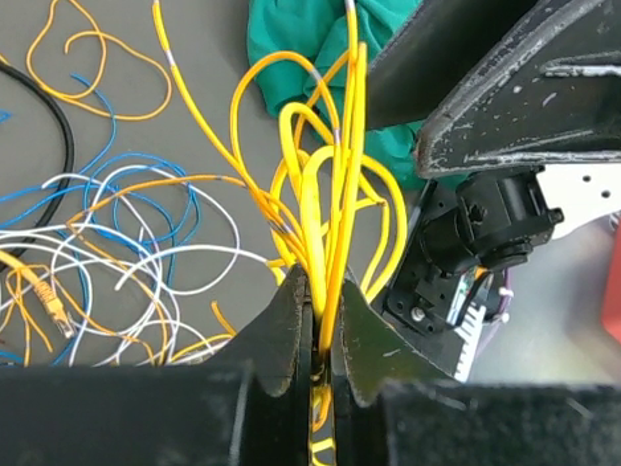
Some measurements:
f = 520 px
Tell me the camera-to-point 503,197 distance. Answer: 443 millimetres
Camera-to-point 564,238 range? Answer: 686 millimetres
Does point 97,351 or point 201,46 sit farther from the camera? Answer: Point 201,46
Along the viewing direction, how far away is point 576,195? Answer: 425 millimetres
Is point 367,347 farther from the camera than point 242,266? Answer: No
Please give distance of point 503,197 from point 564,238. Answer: 302 millimetres
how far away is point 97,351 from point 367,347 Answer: 340 millimetres
